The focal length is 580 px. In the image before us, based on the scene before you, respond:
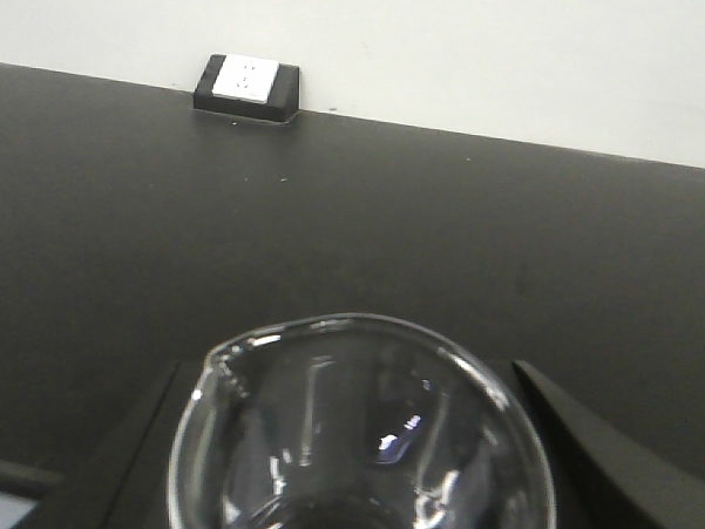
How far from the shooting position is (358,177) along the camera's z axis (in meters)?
0.721

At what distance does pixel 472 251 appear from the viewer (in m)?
0.583

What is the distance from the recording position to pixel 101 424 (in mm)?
348

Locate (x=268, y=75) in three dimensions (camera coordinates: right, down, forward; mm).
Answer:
(-131, -294, 895)

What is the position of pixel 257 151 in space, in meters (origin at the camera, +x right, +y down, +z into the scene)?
(-0.126, -0.150, 0.766)

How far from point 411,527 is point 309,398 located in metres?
0.030

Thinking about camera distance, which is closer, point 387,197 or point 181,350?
point 181,350

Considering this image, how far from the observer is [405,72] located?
898mm

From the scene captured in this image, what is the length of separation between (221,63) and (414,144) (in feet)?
1.099

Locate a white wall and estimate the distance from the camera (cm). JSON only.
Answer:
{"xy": [465, 62], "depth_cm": 87.6}

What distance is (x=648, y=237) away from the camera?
65.2 centimetres

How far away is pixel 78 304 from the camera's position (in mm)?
444

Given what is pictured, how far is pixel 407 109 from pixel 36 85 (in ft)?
1.940

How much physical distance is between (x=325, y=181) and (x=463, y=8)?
35.8 cm

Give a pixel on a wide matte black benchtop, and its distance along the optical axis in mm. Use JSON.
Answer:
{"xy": [441, 221], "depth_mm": 639}

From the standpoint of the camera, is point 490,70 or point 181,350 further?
point 490,70

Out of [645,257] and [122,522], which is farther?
[645,257]

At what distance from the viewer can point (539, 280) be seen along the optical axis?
54.5 centimetres

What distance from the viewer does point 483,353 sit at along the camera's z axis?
1.444 feet

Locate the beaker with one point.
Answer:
(359, 436)
